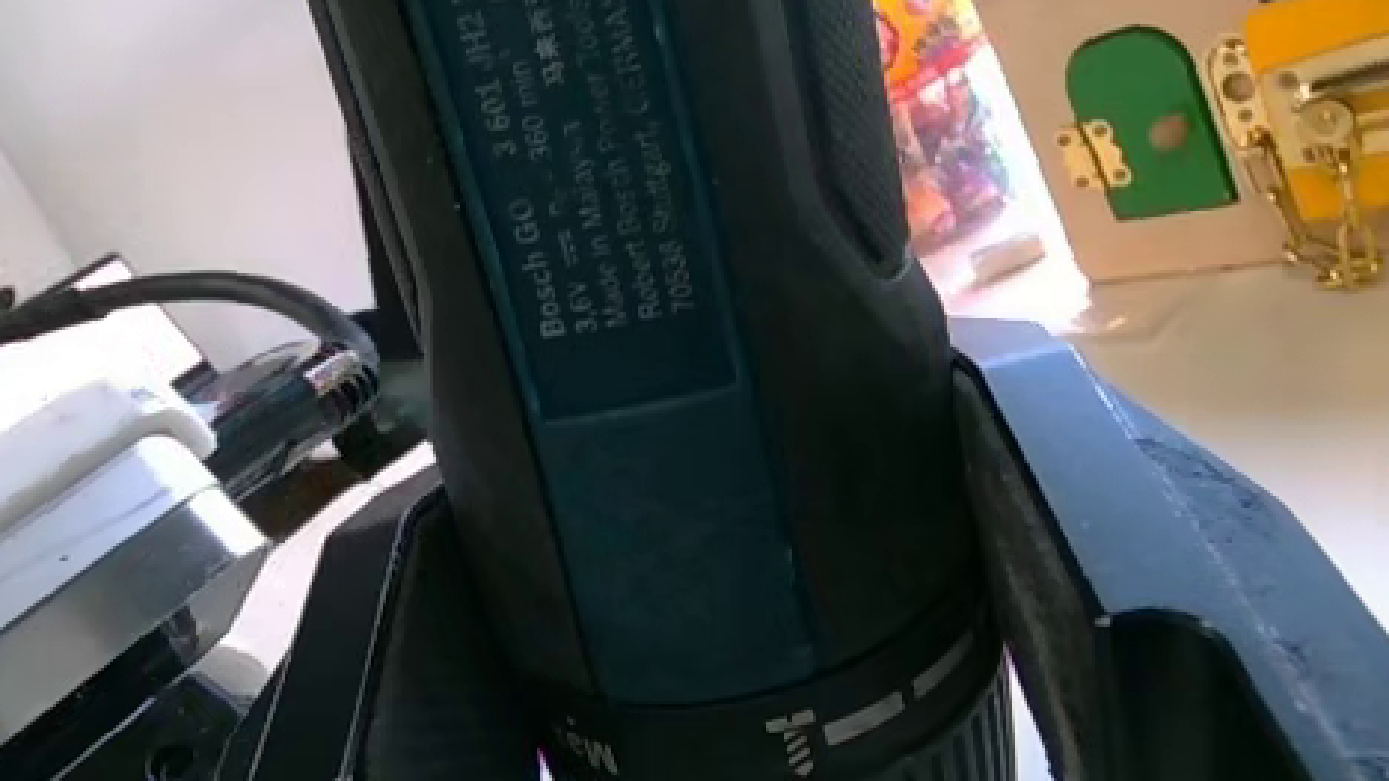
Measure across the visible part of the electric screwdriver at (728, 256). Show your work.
Actual span ≈ 3.1 cm
Opposite edges: (417, 327), (903, 217)
Span in the image = sqrt((903 - 417)^2 + (327 - 217)^2) = 498 px
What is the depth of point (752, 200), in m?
0.065
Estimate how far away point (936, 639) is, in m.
0.078
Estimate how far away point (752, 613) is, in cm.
7.4
